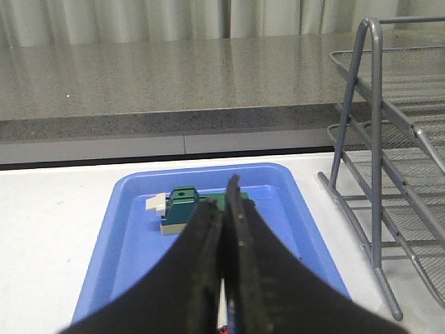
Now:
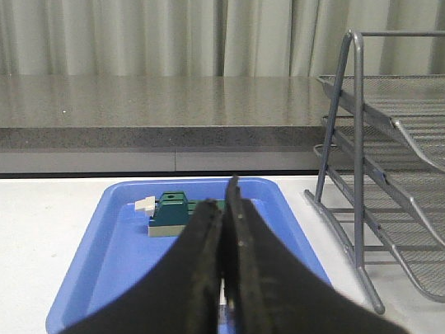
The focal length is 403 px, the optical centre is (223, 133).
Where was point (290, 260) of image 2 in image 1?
on the gripper
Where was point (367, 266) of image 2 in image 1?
[384, 263]
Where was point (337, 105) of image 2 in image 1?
[352, 93]
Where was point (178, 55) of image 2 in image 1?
[182, 17]
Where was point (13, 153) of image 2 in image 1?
[20, 145]
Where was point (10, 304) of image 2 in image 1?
[29, 318]
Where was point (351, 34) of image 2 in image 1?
[368, 22]
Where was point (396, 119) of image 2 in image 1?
[418, 127]
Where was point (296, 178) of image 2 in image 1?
[310, 157]
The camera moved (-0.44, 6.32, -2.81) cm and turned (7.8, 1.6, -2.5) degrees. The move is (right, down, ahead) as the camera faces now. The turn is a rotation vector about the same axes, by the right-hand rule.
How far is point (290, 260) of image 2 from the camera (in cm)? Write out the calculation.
Same point in image 1: it moves with the camera, so can't triangulate
Estimated depth: about 8.3 cm
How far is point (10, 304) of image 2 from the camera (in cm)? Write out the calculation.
Same point in image 1: (29, 318)
Lens distortion: small
With the camera's turn undone = (29, 318) rotated by (-7.8, -1.6, 2.5) degrees = (-10, 383)
Parallax in y = 383 - 304 = 79 px
Pixels from centre = 383 - 133 = 250 px
Depth = (focal length * move down - pixels from centre * move ahead) / parallax = (403 * 6.32 - 250 * (-2.81)) / 79 = (2546.96 - (-702.5)) / 79 = 3249.46 / 79 = 41.1 cm
